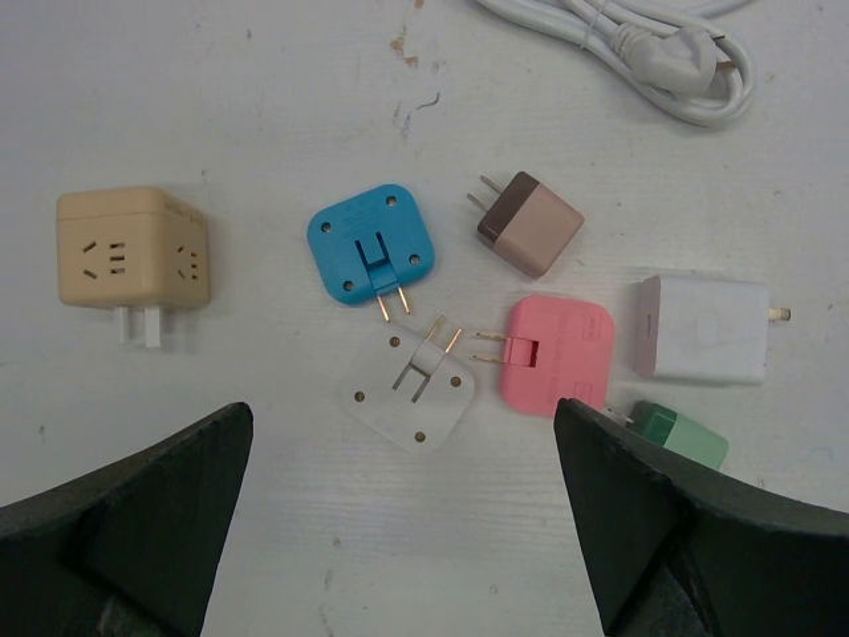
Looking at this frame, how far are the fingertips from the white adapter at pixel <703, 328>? About 18.4 centimeters from the white adapter at pixel <703, 328>.
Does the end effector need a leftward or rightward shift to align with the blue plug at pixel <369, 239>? Going by the photo, left.
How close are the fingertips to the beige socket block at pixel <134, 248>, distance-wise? 18.4 centimeters.
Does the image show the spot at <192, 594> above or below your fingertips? The spot at <192, 594> appears below the fingertips in the image.
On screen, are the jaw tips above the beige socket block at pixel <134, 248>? No.
